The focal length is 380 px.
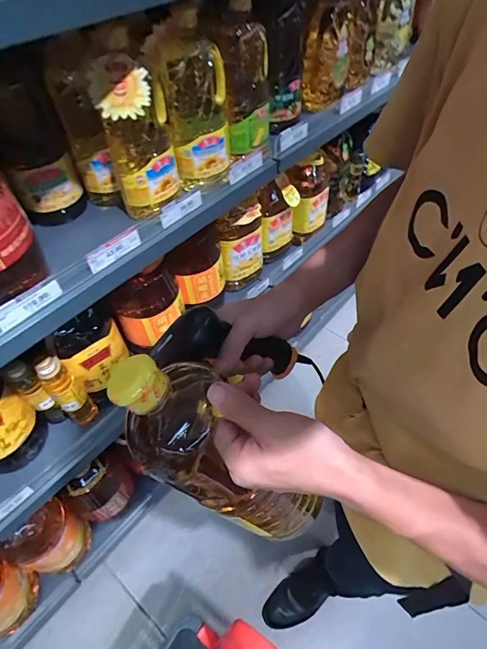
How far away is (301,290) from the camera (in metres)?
0.42

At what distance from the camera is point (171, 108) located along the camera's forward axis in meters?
0.66

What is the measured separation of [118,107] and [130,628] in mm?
1254

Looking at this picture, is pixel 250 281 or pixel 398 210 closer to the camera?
pixel 398 210

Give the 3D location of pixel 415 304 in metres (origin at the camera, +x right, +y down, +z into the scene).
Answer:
(0.134, -0.016, 0.298)

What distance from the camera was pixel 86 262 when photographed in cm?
61.1

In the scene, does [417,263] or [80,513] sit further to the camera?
[80,513]

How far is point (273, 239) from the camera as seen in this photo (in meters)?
1.12

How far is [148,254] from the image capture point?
67.8 centimetres

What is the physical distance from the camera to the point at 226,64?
67.2cm

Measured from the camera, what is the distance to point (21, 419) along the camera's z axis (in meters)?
0.75

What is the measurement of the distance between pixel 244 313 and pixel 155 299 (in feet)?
1.83

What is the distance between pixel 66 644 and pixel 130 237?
108.7cm

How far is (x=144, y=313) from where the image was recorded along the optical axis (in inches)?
36.69

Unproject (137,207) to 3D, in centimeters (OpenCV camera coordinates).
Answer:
(-19.6, -21.7, 70.8)

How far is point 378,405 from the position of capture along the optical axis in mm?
375

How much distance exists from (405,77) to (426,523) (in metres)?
0.38

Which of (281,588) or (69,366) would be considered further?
(281,588)

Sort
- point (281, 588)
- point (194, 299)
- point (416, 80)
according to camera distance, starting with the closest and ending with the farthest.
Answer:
1. point (416, 80)
2. point (194, 299)
3. point (281, 588)

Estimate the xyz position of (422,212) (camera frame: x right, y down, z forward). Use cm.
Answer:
(13.9, -8.7, 29.6)

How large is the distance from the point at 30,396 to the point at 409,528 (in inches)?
28.37

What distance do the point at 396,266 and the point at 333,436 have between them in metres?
0.16

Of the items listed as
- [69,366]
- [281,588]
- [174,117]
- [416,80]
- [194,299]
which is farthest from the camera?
[281,588]
